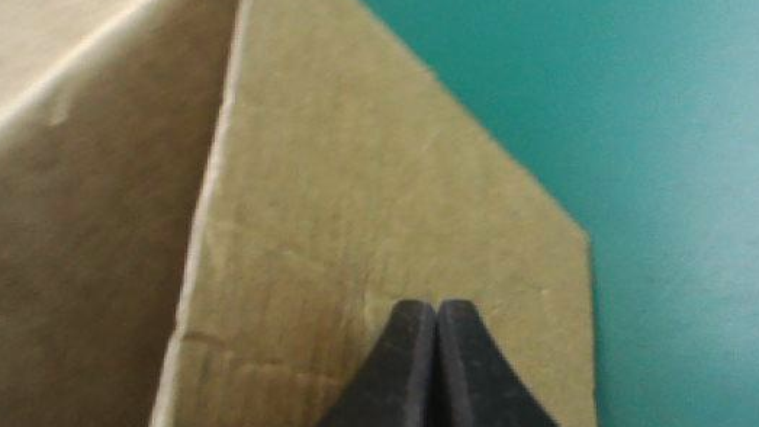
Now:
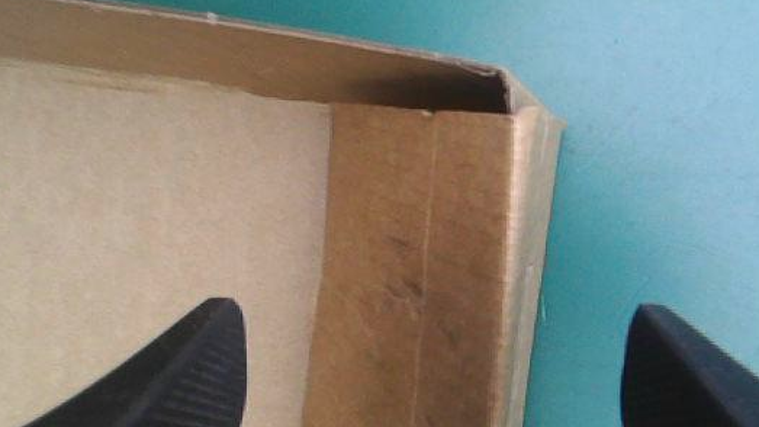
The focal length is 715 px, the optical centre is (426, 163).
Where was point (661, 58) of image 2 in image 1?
[730, 184]
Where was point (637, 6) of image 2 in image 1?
[699, 137]
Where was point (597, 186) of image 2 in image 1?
[679, 317]
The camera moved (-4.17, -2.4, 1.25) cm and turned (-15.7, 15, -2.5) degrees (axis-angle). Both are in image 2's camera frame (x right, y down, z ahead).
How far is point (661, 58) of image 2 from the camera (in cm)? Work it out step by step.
Same point in image 1: (730, 184)
Lens distortion: small
Without the rotation = (730, 184) rotated by (15.7, -15, 2.5) degrees = (534, -2)
Disparity in x = 534 - 661 = -127 px
Pixels from centre = 534 - 426 = 108 px
Depth = (focal length × move right - pixels from centre × move ahead) / disparity = (715 × (-4.17) - 108 × 1.25) / (-127) = (-2981.55 - 135) / (-127) = -3116.55 / (-127) = 24.5 cm
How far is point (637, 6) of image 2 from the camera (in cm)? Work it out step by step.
Same point in image 1: (699, 137)
Lens distortion: small
Without the rotation = (699, 137) rotated by (15.7, -15, 2.5) degrees = (511, -51)
Disparity in x = 511 - 637 = -126 px
Pixels from centre = 511 - 426 = 85 px
Depth = (focal length × move right - pixels from centre × move ahead) / disparity = (715 × (-4.17) - 85 × 1.25) / (-126) = (-2981.55 - 106.25) / (-126) = -3087.8 / (-126) = 24.5 cm
